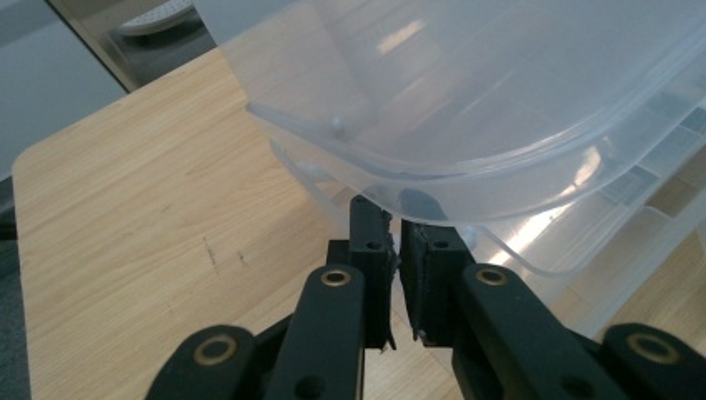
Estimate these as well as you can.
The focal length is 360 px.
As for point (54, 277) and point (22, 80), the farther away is point (22, 80).
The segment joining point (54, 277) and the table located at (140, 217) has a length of 8 cm.
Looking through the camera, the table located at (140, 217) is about 33 cm away.
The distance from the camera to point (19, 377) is 91 cm.
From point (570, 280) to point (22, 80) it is 149 cm.
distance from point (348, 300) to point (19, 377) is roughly 127 cm
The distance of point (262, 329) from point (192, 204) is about 14 cm.
